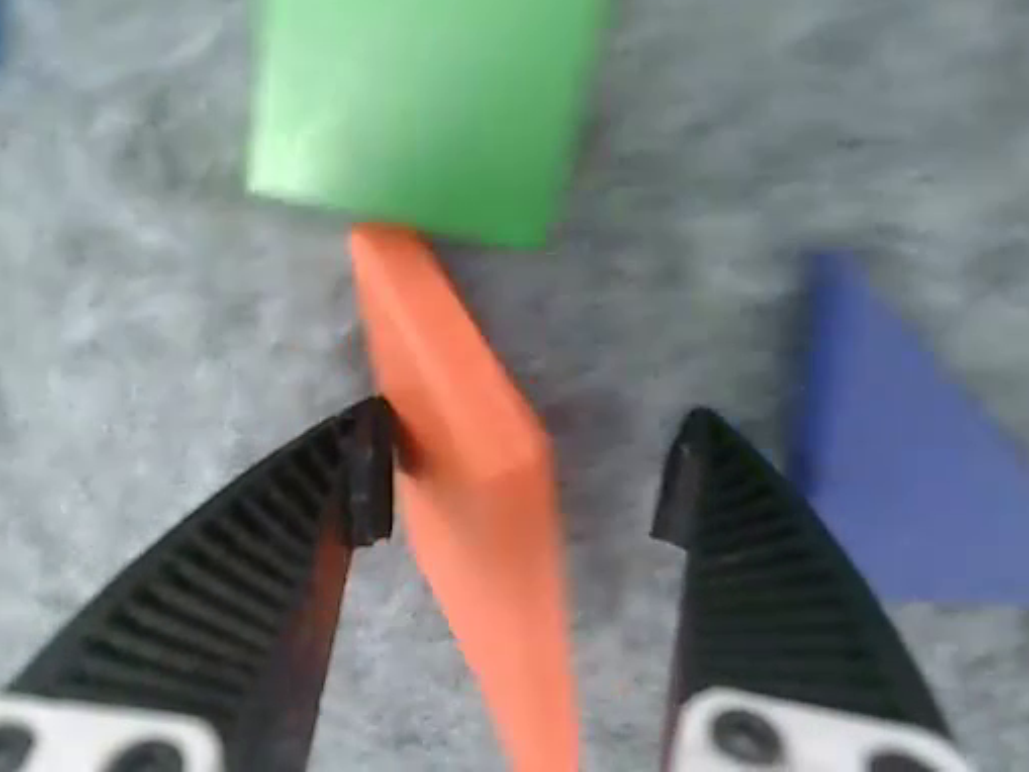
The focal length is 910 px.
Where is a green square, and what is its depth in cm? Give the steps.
Position in the image: (429, 33)
Endpoints: (262, 29), (582, 105)
Span in pixels = sqrt((582 - 262)^2 + (105 - 29)^2) = 329 px
Real span: about 3.6 cm
Depth = focal length * real span / span in pixels = 910 * 3.6 / 329 = 10.0 cm
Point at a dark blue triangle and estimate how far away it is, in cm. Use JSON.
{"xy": [941, 510], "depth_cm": 11.5}
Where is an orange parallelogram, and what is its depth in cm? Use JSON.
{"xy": [459, 429], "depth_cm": 9.5}
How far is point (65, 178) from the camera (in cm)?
11.3
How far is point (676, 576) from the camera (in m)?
0.129
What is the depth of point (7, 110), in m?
0.110
